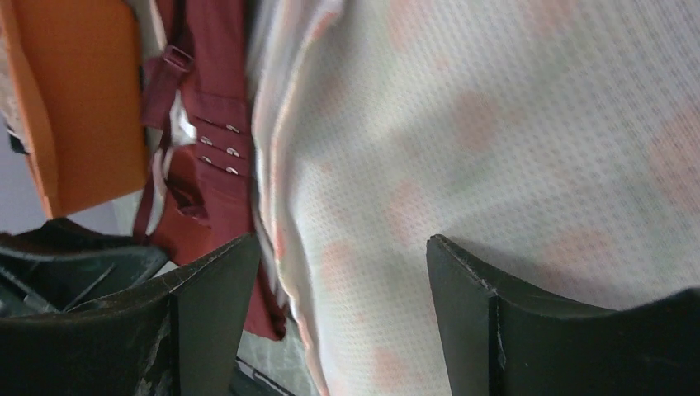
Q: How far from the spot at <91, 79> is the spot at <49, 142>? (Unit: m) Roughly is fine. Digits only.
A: 0.07
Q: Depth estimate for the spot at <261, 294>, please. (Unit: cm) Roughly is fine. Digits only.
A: 24
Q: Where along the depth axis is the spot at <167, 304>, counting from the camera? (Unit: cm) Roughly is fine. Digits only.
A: 8
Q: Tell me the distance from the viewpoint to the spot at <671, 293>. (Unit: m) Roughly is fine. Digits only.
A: 0.10
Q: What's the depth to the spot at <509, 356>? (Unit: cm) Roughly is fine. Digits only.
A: 7
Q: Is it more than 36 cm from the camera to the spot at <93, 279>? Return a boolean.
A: False
